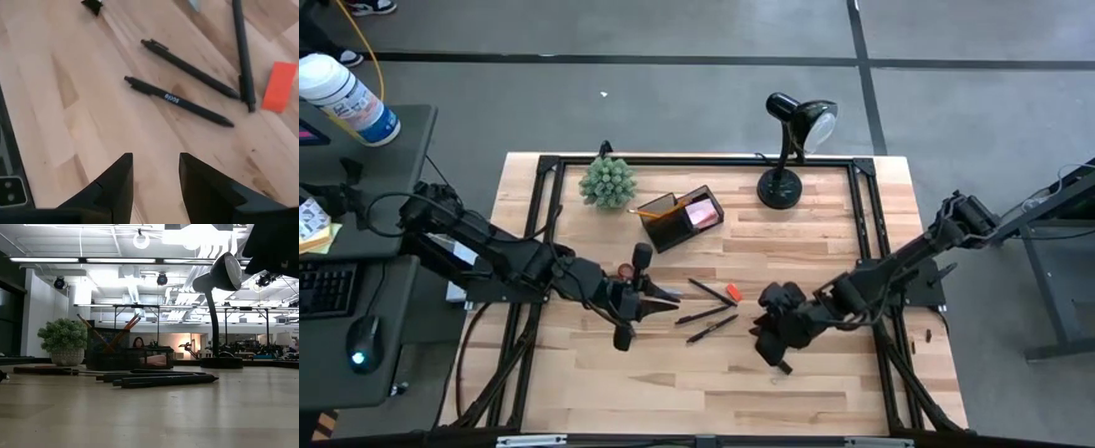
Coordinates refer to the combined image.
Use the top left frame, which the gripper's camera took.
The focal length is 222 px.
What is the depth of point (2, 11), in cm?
45.4
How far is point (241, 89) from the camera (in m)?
0.23
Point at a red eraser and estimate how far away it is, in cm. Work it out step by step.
Pixel: (278, 86)
Edges: (272, 111), (286, 62)
Size in pixels = √((286 − 272)² + (111 − 62)²) = 51 px
Actual size ≈ 4.8 cm
Distance = focal length × actual size / size in pixels = 222 × 4.8 / 51 = 20.9 cm
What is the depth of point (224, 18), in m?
0.26
